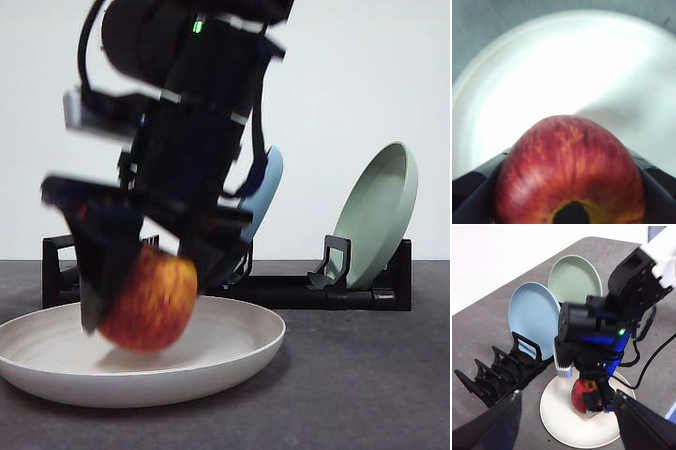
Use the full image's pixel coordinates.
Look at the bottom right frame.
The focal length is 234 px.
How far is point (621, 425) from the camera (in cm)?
11.9
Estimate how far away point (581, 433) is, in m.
0.47
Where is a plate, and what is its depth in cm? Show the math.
Location: (559, 417)
Endpoints: (548, 384), (601, 446)
Size in pixels = √((601 - 548)² + (446 - 384)²) = 82 px
Actual size ≈ 17.9 cm
Distance = focal length × actual size / size in pixels = 234 × 17.9 / 82 = 51.1 cm
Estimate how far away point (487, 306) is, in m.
0.87
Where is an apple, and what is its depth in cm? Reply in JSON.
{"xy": [579, 394], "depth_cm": 46.1}
